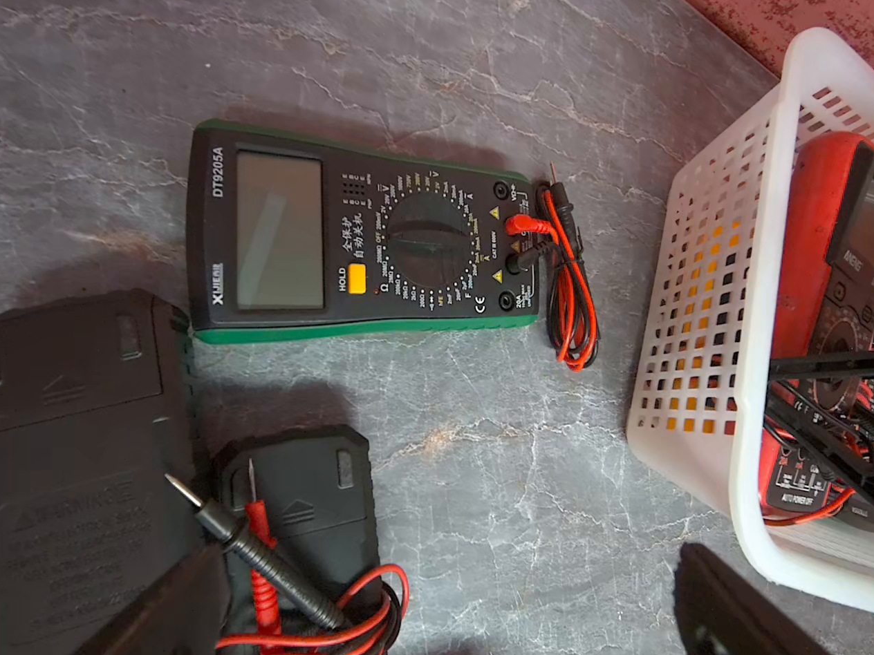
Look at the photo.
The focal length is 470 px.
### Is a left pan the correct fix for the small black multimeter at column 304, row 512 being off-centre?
yes

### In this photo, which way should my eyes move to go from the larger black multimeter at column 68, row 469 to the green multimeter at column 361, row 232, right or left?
right

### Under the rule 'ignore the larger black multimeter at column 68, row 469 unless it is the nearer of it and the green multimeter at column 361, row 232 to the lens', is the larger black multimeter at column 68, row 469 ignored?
no

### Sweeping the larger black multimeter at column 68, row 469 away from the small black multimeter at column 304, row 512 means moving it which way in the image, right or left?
left

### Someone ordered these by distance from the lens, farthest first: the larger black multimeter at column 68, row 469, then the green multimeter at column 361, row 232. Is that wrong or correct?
wrong

